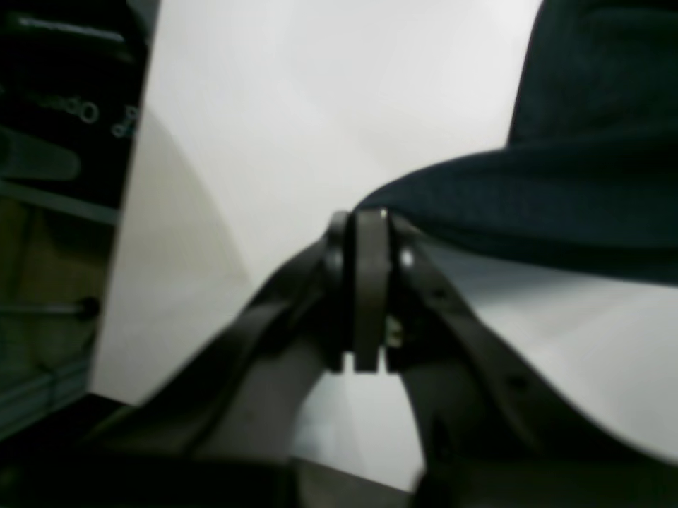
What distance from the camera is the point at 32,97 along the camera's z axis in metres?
0.78

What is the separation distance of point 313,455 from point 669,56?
12.10 inches

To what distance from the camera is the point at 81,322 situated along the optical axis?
45.68 inches

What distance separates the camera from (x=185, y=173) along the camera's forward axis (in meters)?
0.26

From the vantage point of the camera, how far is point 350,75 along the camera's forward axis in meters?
0.23

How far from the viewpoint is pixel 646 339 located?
20.1cm

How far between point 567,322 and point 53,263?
1.38 metres

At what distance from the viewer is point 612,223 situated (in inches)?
7.19

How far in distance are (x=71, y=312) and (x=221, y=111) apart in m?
1.16

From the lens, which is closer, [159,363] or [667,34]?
[667,34]

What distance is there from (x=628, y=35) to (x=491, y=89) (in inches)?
2.90

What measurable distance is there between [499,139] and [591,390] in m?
0.15

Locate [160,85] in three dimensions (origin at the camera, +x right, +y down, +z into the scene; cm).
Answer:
(-11.7, -11.2, 26.0)

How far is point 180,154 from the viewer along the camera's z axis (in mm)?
259

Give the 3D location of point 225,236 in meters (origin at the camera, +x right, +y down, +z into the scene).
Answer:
(-0.074, -0.012, 0.256)

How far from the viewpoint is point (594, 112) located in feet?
0.64

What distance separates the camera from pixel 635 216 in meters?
0.18

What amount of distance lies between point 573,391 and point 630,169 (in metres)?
0.12

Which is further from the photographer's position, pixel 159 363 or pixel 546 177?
pixel 159 363

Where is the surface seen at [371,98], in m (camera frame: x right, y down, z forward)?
(0.020, -0.094, 0.231)
